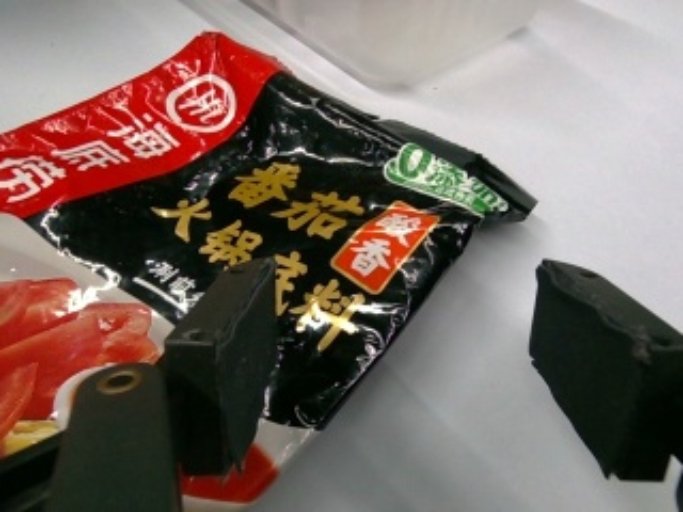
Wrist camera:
camera depth of point (419, 45): 21.2 centimeters
camera depth of point (252, 137): 17.2 centimeters
point (33, 414) vs point (662, 397) nearer: point (662, 397)
depth order point (368, 182) vs point (673, 361) - farther: point (368, 182)
point (165, 261) depth estimate: 13.5 centimeters
true distance point (252, 137) to point (165, 261): 6.1 centimeters
point (33, 414) ↔ point (419, 45) distance: 19.9 centimeters
